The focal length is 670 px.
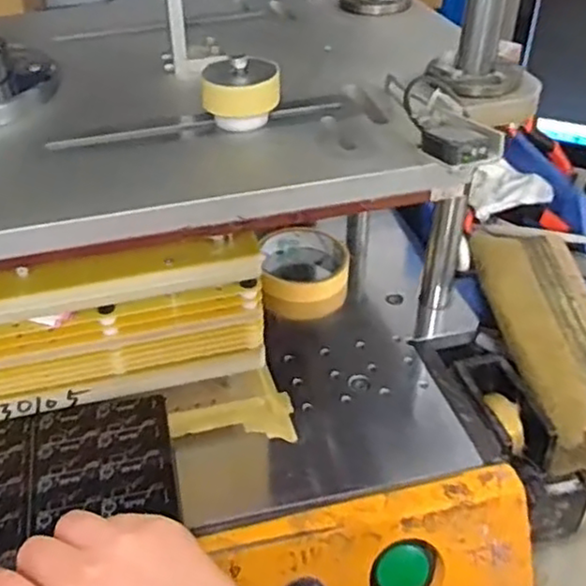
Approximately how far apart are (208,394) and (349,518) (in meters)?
0.134

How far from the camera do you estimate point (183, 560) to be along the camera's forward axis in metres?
0.290

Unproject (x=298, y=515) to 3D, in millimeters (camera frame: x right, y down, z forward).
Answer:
(3, 139, 433)

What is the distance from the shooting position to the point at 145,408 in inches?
17.26

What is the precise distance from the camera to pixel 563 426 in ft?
1.741

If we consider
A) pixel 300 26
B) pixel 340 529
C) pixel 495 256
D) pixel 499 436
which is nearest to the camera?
pixel 340 529

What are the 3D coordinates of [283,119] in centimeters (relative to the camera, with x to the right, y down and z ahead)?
(-0.6, -11.1, 42.7)

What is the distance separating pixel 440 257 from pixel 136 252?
0.845 ft

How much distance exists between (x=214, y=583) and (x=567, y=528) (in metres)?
0.309

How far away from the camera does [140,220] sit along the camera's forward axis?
347 mm

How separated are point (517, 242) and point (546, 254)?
2.6 centimetres

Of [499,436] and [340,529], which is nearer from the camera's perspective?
[340,529]

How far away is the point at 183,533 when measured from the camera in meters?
0.308

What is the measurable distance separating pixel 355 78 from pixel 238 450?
11.22 inches

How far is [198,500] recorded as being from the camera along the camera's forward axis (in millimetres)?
494

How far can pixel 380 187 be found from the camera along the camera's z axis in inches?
14.82

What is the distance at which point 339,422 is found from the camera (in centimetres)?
68.7

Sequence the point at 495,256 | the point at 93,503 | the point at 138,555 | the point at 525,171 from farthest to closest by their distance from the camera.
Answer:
the point at 525,171
the point at 495,256
the point at 93,503
the point at 138,555

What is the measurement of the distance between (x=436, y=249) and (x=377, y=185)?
0.187 metres

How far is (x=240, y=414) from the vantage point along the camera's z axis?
492 millimetres

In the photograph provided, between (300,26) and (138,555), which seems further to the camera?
(300,26)

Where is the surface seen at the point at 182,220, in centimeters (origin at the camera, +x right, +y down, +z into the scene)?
(-5.9, -3.8, 35.3)
